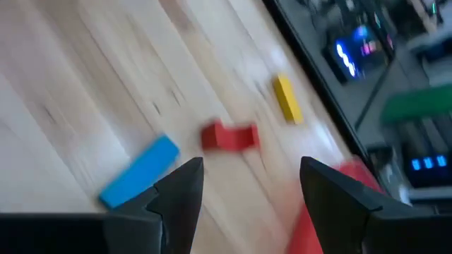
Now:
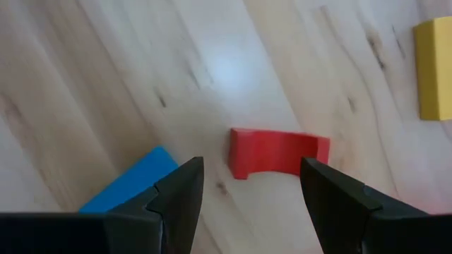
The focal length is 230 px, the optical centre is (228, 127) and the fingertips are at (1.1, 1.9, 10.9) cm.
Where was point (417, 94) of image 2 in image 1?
[282, 111]
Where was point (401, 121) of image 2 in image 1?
[279, 124]
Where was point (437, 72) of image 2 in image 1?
[286, 99]
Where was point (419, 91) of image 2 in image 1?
[282, 109]
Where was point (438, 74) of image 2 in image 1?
[287, 100]
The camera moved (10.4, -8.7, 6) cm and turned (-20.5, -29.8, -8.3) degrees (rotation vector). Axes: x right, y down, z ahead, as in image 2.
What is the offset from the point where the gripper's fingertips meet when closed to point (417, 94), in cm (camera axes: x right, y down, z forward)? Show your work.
Same point in image 1: (282, 111)
Lens distortion: small
Corrected for the turn = (282, 111) rotated by (20.5, 29.8, 8.3) degrees = (472, 22)
Shift in y = 22 − 94 = -72 px
Pixels from centre = 22 − 127 = -105 px
Depth = (focal length × move down − pixels from centre × move ahead) / shift = (230 × (-8.7) − (-105) × 6) / (-72) = (-2001 − (-630)) / (-72) = -1371 / (-72) = 19.0 cm
Right of the camera ≈ 15.8 cm
Down from the camera ≈ -2.8 cm
Offset = (right, down, depth) − fingertips = (15.8, -2.8, 19.0) − (1.1, 1.9, 10.9) = (14.7, -4.7, 8.1) cm
Between the fingers? no
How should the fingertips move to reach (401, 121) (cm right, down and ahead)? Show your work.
Same point in image 1: (279, 124)
Lens distortion: small
Corrected for the turn = (279, 124) rotated by (20.5, 29.8, 8.3) degrees = (458, 42)
Shift in y = 42 − 121 = -79 px
Pixels from centre = 42 − 127 = -85 px
Depth = (focal length × move down − pixels from centre × move ahead) / shift = (230 × (-8.7) − (-85) × 6) / (-79) = (-2001 − (-510)) / (-79) = -1491 / (-79) = 18.9 cm
Right of the camera ≈ 14.4 cm
Down from the camera ≈ -0.6 cm
Offset = (right, down, depth) − fingertips = (14.4, -0.6, 18.9) − (1.1, 1.9, 10.9) = (13.3, -2.5, 8.0) cm
Between the fingers? no
